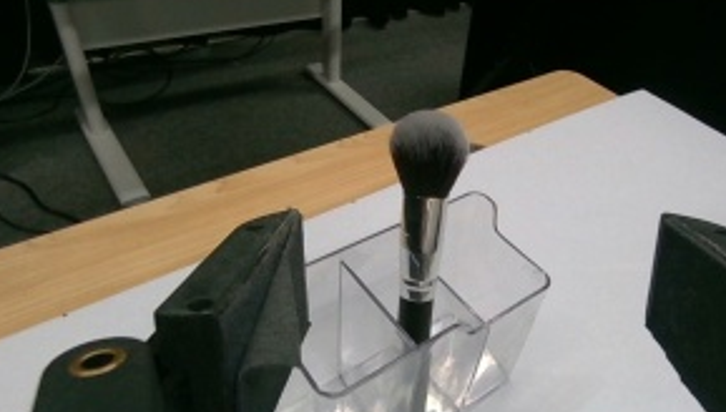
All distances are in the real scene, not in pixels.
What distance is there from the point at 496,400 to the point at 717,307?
0.804ft

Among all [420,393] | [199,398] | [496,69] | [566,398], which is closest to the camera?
[199,398]

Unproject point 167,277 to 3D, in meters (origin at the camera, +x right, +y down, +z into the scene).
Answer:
(-0.123, 0.046, 0.362)

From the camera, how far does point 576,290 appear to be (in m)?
0.365

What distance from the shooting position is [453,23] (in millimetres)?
2463

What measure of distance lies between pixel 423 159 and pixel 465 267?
9.0cm

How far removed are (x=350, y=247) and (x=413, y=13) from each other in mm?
2420

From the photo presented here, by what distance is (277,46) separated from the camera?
2146 mm

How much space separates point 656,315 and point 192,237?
14.64 inches

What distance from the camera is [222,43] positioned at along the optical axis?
2.123m

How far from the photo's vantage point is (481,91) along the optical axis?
1565 millimetres

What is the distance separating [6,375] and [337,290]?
0.622 feet

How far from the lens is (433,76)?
205.7cm

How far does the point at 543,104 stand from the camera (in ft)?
1.957

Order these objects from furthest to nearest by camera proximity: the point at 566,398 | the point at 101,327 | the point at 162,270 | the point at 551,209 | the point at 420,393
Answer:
the point at 551,209 → the point at 162,270 → the point at 101,327 → the point at 566,398 → the point at 420,393

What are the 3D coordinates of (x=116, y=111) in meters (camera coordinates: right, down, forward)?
(-0.732, -0.281, 1.740)

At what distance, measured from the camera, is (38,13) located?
1.675 m

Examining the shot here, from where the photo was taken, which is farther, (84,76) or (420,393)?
(84,76)

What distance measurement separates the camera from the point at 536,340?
332mm

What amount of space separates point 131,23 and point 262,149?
1.532 ft

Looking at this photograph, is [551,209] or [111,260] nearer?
[111,260]

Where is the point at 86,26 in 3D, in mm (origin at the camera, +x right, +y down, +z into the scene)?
(-704, -461, 1504)

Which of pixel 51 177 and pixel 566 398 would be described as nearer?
pixel 566 398
